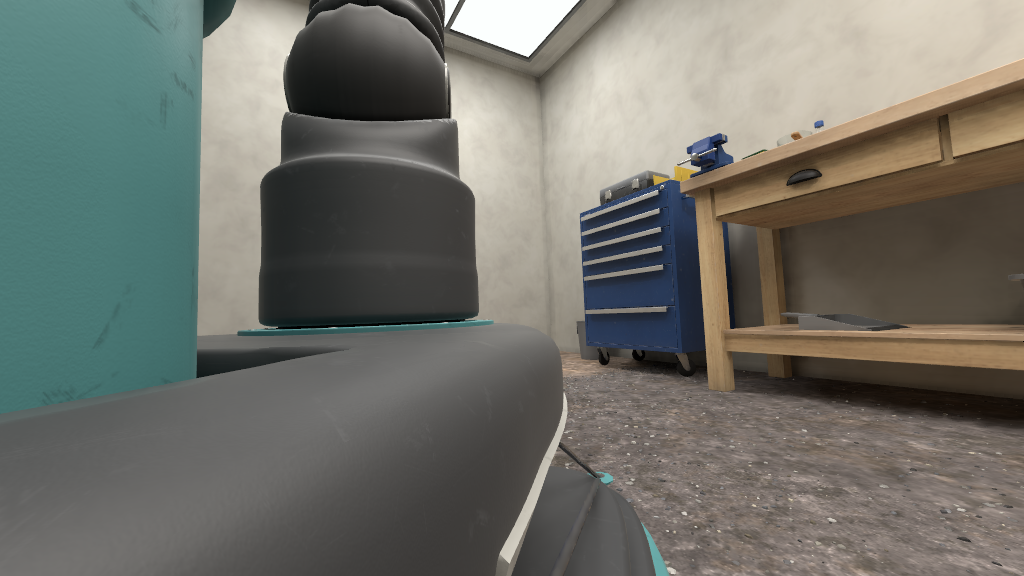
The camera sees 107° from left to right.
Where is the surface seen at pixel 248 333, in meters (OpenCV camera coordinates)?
(-0.152, 0.026, 0.219)

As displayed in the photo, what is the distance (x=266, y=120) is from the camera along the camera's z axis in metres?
2.487

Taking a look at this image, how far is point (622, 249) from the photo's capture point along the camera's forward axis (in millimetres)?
2127

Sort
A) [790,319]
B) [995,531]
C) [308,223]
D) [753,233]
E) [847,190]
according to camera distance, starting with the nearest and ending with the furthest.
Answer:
[308,223] < [995,531] < [847,190] < [790,319] < [753,233]

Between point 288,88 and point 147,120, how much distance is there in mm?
232

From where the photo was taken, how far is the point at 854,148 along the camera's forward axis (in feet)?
3.842

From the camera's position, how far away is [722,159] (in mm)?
1511

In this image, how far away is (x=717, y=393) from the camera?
4.893 ft

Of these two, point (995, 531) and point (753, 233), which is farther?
point (753, 233)

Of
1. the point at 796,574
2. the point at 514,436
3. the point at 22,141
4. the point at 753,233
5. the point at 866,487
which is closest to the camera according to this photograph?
the point at 22,141

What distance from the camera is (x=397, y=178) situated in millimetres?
230

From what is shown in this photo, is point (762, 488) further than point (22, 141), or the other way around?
point (762, 488)

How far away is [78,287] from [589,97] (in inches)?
134.73

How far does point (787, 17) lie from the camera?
183.2 cm

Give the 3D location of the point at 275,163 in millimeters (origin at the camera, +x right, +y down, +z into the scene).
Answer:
(-1551, -817, 2493)

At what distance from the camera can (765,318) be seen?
1.815 m

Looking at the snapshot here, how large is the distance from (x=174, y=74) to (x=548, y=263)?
347.3 centimetres

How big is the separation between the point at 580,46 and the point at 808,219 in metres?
2.395

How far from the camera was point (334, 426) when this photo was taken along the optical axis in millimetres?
57

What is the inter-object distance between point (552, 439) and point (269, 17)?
3.445 meters

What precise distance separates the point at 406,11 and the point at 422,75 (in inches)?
2.75

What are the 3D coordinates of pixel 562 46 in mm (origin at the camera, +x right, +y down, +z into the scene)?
(431, -2059, 3241)

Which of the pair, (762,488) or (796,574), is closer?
(796,574)
